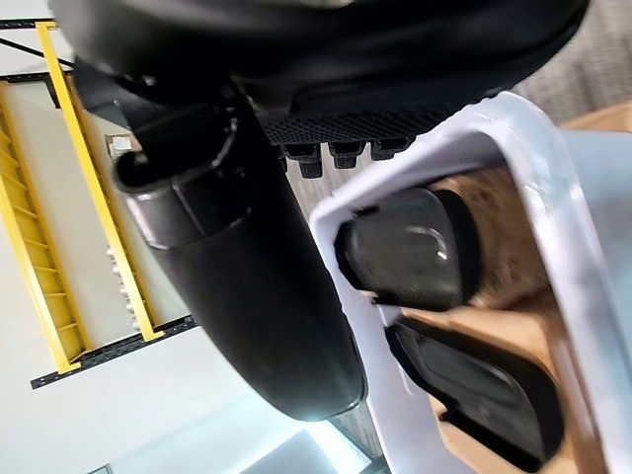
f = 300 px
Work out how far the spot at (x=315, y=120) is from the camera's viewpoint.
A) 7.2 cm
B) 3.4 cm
A
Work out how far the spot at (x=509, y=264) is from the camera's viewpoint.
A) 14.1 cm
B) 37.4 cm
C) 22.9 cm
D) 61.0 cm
B
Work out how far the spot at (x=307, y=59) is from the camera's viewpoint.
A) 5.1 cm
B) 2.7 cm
A
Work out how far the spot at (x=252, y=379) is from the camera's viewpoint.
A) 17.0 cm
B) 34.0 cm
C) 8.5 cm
C
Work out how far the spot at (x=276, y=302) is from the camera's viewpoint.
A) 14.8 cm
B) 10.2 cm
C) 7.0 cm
C
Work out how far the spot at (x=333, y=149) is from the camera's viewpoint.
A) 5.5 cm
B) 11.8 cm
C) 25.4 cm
B
